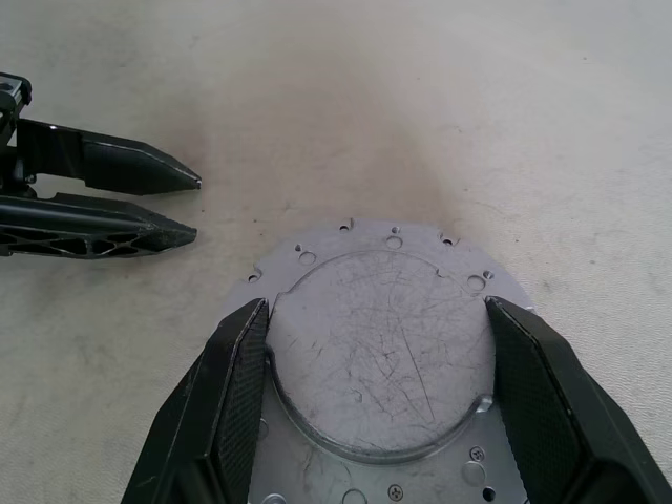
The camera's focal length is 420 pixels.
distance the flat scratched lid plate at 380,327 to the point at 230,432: 0.044 metres
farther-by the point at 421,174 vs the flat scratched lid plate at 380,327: 0.089 metres
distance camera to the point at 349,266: 0.112 metres
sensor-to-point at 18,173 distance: 0.163 metres
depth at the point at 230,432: 0.069 metres
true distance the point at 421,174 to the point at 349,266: 0.093 metres
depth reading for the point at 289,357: 0.097 metres
